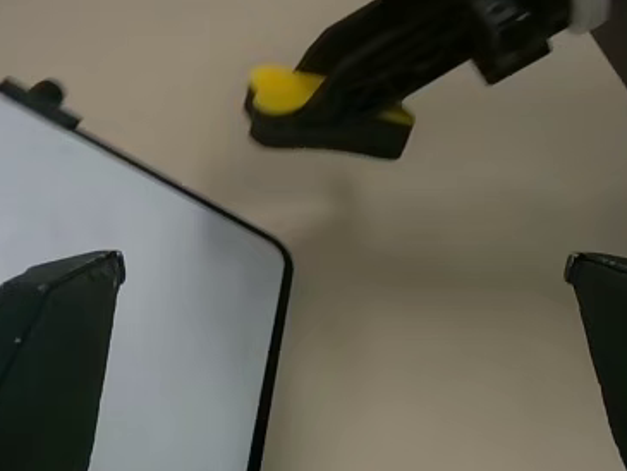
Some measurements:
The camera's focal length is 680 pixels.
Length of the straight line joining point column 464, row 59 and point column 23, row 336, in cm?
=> 21.3cm.
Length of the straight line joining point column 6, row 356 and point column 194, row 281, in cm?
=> 19.3cm.
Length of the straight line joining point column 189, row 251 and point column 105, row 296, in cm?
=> 17.0cm.
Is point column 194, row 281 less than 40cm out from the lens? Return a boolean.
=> True
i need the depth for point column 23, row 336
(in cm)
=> 6.7cm.
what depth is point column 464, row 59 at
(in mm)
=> 248mm.
